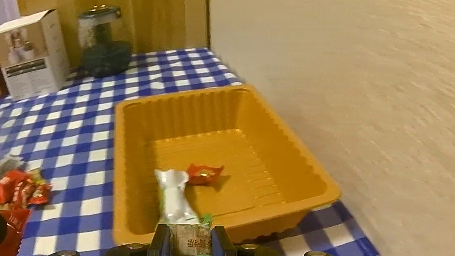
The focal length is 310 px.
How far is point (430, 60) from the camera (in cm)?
18.6
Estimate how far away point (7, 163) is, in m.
0.427
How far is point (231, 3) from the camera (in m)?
0.617
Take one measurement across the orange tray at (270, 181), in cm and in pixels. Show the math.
True span ~ 22.1 cm
Edges: (114, 165), (317, 162)
Span in the image = sqrt((317 - 114)**2 + (165 - 162)**2) = 203 px
